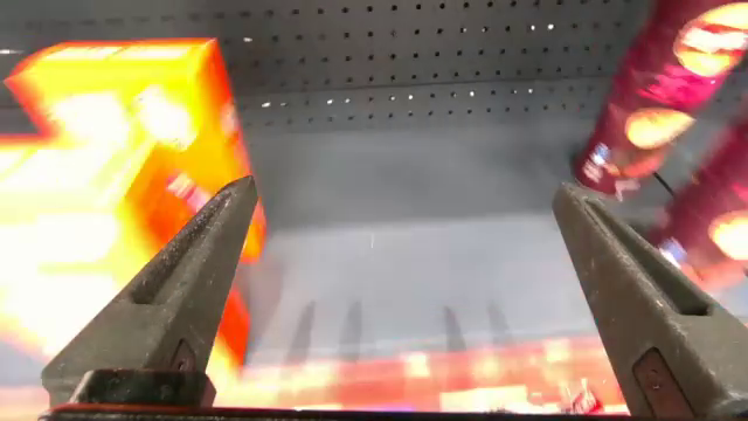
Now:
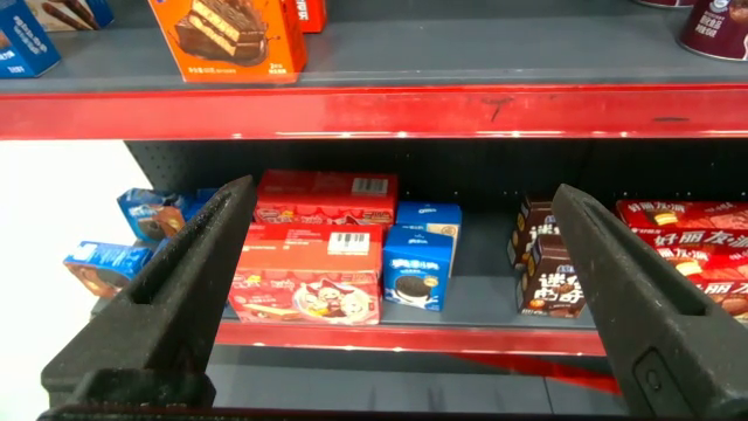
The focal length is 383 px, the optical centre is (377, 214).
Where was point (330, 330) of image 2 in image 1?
out of view
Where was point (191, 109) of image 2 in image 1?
hidden
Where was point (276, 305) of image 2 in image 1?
out of view
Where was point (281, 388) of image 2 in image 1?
out of view
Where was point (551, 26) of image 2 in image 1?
[507, 230]
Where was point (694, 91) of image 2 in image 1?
hidden
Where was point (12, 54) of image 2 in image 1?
out of view
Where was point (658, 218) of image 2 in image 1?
hidden
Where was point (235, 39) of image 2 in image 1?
hidden
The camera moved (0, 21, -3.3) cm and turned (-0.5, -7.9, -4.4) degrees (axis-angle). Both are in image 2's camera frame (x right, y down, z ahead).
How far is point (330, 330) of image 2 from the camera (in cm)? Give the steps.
Match in image 1: out of view, so can't triangulate
Depth ≈ 71.7 cm
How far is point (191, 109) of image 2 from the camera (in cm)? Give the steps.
Match in image 1: hidden, so can't triangulate
Depth ≈ 32.8 cm
